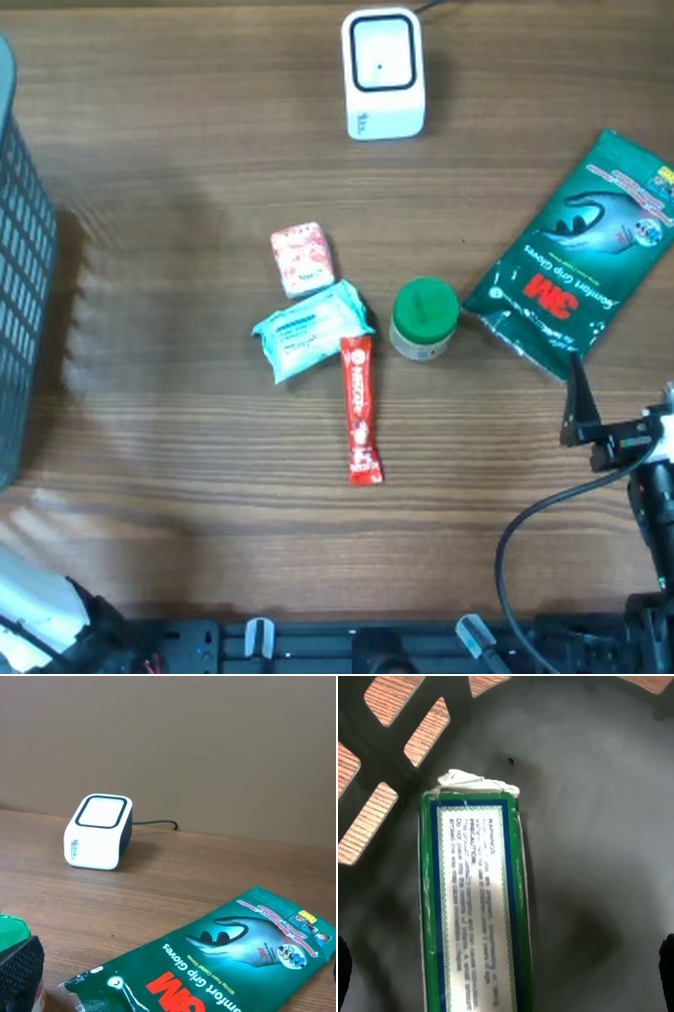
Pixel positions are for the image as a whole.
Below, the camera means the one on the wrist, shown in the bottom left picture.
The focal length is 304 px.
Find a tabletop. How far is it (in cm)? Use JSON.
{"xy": [268, 878], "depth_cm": 49.6}
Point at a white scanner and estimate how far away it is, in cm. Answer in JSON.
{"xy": [100, 829], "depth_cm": 47.1}
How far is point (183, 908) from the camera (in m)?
0.410
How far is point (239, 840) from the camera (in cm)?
62.1
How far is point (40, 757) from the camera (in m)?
0.624
